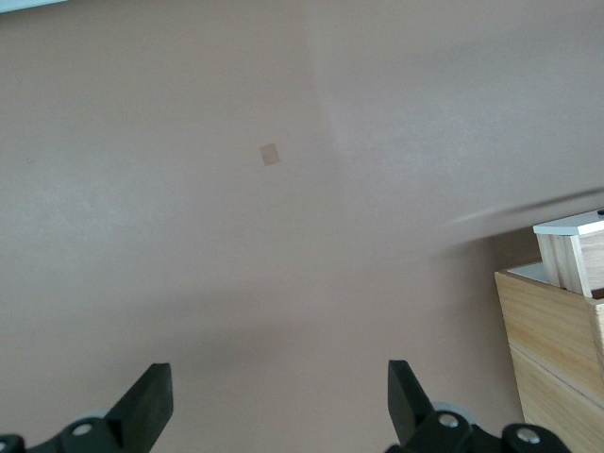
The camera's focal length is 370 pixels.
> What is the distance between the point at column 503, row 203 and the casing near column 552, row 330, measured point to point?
Roughly 7.7 inches.
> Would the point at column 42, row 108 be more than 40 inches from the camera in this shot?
No.
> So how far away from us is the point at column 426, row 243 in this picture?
Roughly 21.7 inches.
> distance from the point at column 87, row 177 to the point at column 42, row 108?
Roughly 5.0 inches.
